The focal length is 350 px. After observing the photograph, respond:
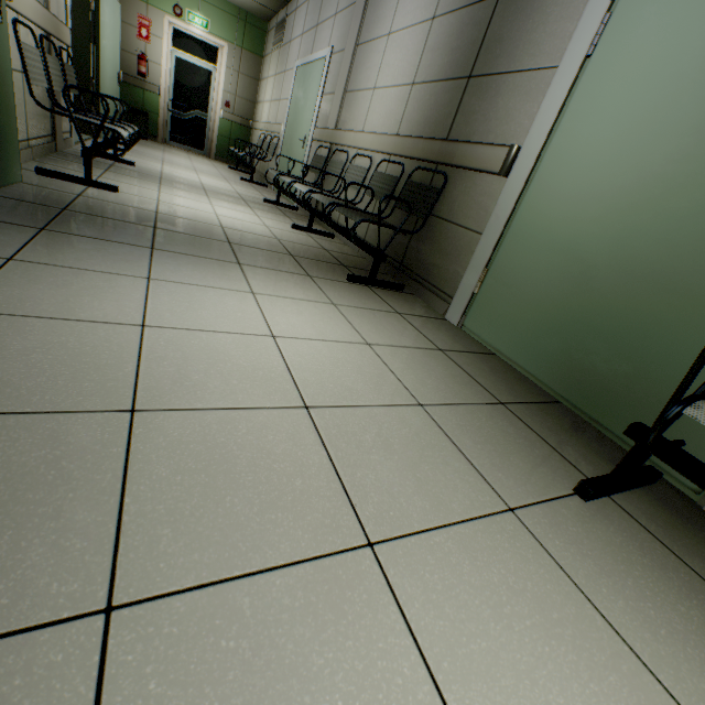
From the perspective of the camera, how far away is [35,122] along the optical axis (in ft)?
10.5

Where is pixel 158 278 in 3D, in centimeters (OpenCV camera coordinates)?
(-96, -37, 175)

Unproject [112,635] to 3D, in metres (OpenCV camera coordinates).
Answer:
(-0.37, 0.44, 0.54)

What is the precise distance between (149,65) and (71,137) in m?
5.53

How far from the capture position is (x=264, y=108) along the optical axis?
27.3 ft

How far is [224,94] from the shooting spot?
888 cm

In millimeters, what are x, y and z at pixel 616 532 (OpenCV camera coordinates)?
(834, 569, 1114)

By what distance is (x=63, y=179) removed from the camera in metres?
2.82

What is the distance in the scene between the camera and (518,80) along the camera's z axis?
2289 millimetres

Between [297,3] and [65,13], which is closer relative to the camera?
[65,13]

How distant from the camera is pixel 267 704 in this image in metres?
0.53

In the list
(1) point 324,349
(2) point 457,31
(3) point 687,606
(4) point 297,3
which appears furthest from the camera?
(4) point 297,3

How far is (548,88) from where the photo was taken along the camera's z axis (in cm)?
211

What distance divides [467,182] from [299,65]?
546 centimetres

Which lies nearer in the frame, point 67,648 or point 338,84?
point 67,648

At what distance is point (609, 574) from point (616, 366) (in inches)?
42.1

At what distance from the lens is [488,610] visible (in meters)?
0.76

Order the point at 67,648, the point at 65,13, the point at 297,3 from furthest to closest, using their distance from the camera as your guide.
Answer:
1. the point at 297,3
2. the point at 65,13
3. the point at 67,648

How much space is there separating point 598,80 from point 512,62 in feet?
2.47

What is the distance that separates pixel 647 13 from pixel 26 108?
14.3 feet

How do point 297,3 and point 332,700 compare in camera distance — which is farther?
point 297,3

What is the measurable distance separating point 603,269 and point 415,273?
1523 mm

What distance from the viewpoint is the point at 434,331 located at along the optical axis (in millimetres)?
2344
